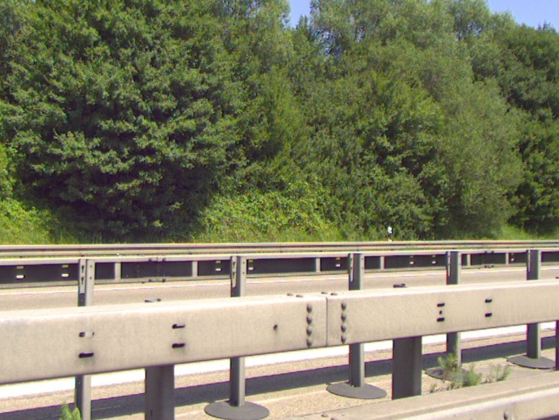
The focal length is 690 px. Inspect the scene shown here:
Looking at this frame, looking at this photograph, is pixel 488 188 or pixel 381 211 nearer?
pixel 381 211

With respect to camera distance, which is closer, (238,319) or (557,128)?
(238,319)

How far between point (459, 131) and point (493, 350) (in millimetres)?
30123

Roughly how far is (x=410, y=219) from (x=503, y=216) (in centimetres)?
1101

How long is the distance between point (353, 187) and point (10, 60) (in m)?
17.2

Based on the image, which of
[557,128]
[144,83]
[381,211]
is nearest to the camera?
[144,83]

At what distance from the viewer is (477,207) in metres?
38.9

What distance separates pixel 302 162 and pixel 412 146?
6.60 m

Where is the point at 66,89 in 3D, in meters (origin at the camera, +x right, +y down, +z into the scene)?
(-8.18, -4.47, 25.60)

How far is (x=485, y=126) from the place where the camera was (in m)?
38.5

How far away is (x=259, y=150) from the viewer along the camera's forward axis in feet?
108

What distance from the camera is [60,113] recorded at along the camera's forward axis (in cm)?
2423

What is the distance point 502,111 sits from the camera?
40.7 metres

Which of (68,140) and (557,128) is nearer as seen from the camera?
(68,140)

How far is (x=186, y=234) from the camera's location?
2785 centimetres

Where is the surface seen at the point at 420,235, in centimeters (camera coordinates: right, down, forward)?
(567, 104, 3084)

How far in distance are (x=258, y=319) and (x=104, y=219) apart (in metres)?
20.4

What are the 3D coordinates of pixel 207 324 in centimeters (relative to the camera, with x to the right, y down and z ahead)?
(-57, 86, 539)

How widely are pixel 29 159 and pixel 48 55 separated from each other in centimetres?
408

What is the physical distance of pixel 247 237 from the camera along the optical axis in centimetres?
2944

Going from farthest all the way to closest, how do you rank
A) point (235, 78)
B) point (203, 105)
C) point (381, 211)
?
point (381, 211) → point (235, 78) → point (203, 105)

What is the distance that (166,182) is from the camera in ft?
86.8

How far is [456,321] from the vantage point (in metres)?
3.22
